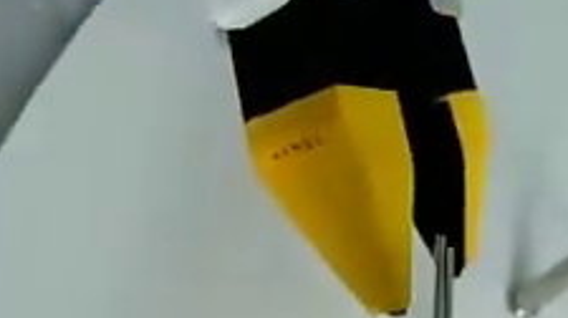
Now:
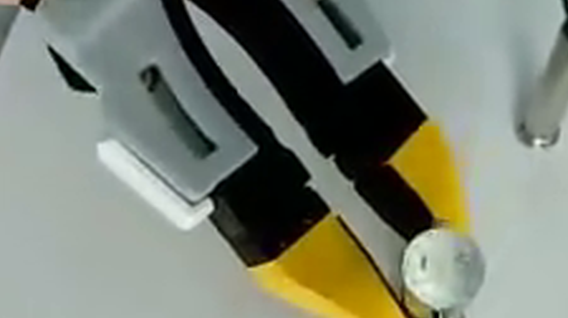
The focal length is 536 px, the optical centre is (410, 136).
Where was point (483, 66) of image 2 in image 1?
[491, 242]
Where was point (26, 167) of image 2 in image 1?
[66, 208]
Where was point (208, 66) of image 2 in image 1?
moved
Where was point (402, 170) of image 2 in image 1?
moved
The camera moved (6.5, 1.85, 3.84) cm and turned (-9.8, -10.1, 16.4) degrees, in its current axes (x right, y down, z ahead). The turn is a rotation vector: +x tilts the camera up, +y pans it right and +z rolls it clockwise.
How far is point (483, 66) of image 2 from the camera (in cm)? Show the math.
Match in image 1: (491, 242)
Lens distortion: small
Without the rotation = (491, 242) rotated by (9.8, 10.1, -16.4) degrees = (603, 111)
Disparity in x = 603 - 483 = 120 px
Pixels from centre = 603 - 410 = 193 px
Depth = (focal length * move right - pixels from centre * move ahead) / disparity = (536 * 6.5 - 193 * 3.84) / 120 = (3484 - 741.12) / 120 = 2742.88 / 120 = 22.9 cm
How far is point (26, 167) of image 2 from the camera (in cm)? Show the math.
Match in image 1: (66, 208)
Lens distortion: too large to triangulate
Depth by eye ≈ 19.4 cm
